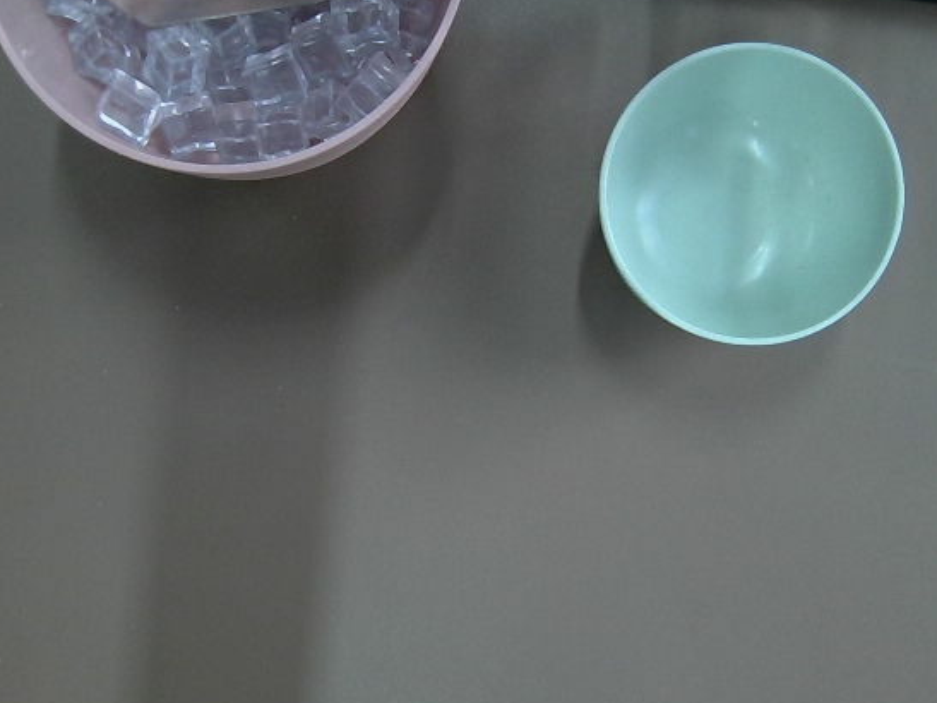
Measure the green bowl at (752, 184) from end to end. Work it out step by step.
Actual size: about 13.5 cm
Edge pixels: (600, 193), (903, 193)
Apparent size = 903 - 600 = 303 px
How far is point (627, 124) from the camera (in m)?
0.36
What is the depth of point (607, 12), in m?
0.41
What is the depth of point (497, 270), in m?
0.41
